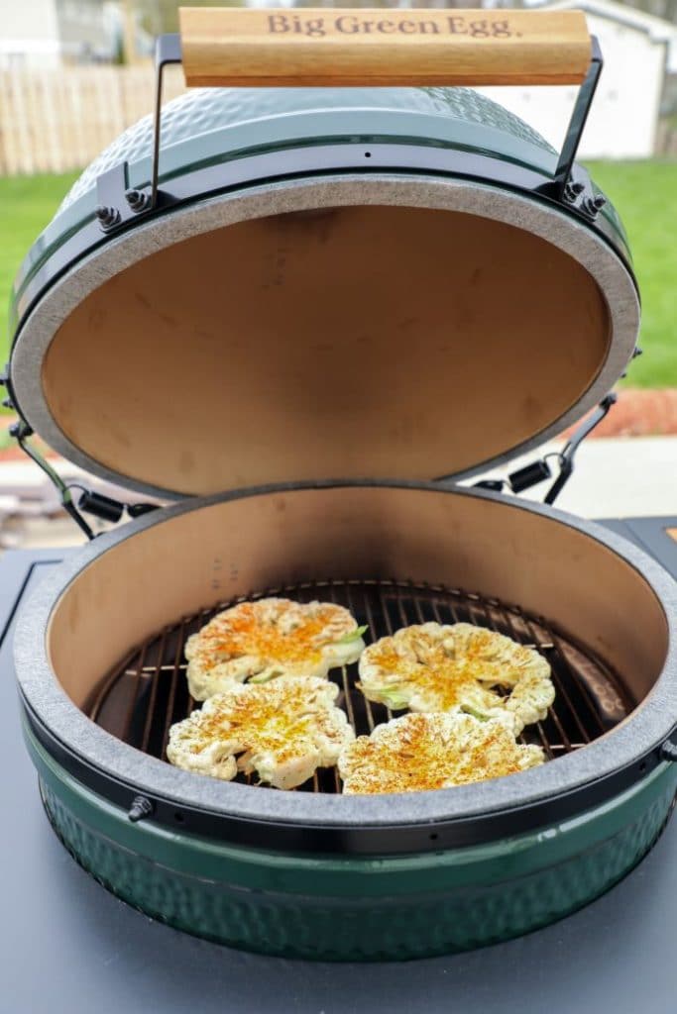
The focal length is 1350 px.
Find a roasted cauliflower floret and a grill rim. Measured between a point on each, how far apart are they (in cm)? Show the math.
Roasted cauliflower floret: at (433, 755), depth ≈ 103.9 cm
Grill rim: at (314, 199), depth ≈ 95.0 cm
Difference across the image ≈ 41.9 cm
Depth difference = 103.9 - 95.0 = 8.9 cm
Distance = sqrt(difference across the image^2 + depth difference^2) = sqrt(41.9^2 + 8.9^2) = 42.8 cm
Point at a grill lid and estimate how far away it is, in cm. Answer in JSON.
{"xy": [321, 296], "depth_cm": 127.3}
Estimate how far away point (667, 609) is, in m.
1.08
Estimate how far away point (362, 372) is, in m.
1.32
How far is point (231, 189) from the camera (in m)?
0.94
